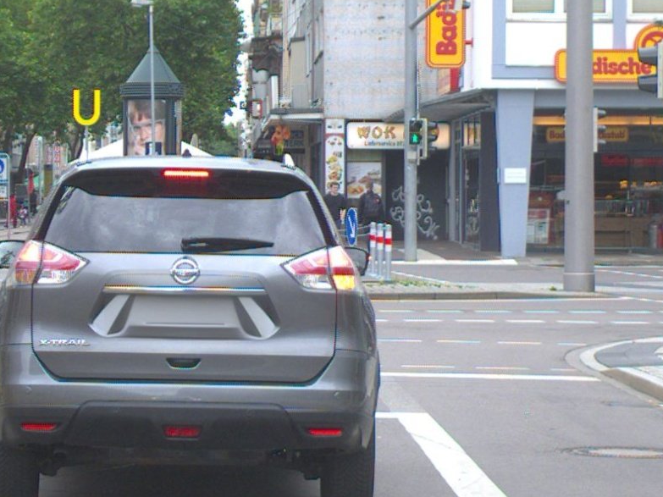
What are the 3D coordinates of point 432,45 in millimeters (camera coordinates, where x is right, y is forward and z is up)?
(2233, 64309, 4471)

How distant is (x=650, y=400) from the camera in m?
23.7

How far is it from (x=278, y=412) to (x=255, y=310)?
0.46 meters

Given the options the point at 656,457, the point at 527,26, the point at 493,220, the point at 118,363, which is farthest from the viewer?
the point at 493,220

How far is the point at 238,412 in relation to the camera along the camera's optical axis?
1245cm

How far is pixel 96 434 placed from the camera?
1254 centimetres

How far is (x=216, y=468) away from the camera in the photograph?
12.7 meters

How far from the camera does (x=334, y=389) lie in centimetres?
1254

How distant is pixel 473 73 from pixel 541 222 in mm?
6343

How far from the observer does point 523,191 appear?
2571 inches

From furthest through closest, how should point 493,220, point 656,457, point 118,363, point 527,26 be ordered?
point 493,220 > point 527,26 > point 656,457 > point 118,363

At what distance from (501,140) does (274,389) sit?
5980 cm

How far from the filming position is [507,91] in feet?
213

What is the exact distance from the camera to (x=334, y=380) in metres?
12.5

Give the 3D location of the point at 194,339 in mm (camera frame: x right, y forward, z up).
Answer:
(-593, 12554, -391)

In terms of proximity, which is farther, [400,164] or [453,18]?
[400,164]

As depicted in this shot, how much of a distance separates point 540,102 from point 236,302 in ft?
174

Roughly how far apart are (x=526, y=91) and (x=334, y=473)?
5213 cm

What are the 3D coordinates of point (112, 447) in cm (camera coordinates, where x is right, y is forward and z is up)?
(-95, 1253, -85)

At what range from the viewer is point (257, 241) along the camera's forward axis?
43.9 feet

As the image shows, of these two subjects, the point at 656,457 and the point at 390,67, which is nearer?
the point at 656,457

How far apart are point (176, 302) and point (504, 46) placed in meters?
53.2

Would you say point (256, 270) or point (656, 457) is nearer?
point (256, 270)
